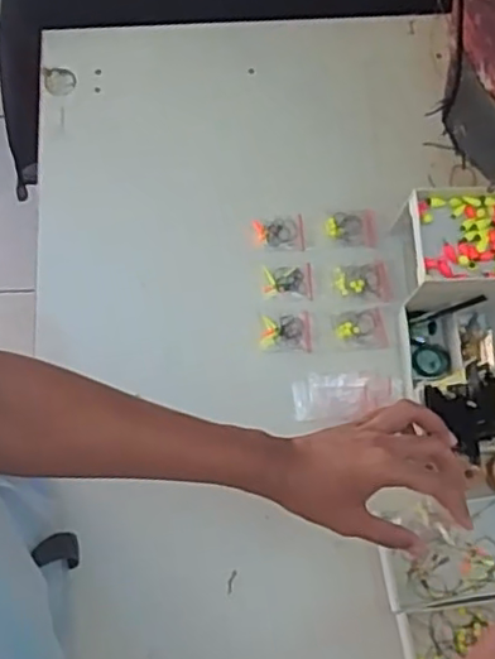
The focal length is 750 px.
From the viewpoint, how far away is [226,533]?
0.680 metres

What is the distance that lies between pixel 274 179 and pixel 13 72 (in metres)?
0.372

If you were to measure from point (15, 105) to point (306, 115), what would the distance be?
0.393 m

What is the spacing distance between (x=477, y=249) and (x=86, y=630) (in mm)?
486

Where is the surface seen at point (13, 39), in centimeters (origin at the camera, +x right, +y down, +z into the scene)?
(-27.4, -33.9, 84.9)

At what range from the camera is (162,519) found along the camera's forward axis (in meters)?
0.677

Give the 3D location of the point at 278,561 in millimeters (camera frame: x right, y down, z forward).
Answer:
(26, 206, 678)

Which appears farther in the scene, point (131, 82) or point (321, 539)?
point (131, 82)

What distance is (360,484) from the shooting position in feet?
1.774

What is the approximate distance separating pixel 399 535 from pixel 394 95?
1.581 ft

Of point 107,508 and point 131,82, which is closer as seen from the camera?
point 107,508

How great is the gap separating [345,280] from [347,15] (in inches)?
12.43

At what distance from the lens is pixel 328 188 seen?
0.781m

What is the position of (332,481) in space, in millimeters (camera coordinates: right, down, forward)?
(58, 107, 541)

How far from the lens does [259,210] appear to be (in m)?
0.775

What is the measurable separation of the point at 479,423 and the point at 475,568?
15.8cm

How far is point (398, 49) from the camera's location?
2.754 feet

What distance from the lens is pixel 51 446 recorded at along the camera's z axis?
0.450 meters

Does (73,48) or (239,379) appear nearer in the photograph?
(239,379)

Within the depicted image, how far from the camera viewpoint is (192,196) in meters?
0.777

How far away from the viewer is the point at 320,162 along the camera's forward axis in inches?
31.17
